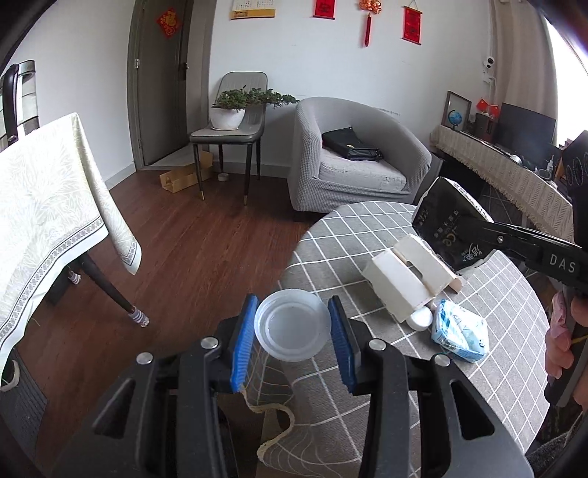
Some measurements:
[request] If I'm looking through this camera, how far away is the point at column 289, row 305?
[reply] 12.4 cm
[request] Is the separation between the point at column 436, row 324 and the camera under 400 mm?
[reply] yep
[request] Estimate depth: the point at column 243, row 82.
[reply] 123.3 cm
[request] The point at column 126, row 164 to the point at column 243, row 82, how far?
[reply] 136.8 cm
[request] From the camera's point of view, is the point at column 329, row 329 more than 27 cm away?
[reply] nope
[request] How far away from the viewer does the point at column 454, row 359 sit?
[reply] 16.6 cm
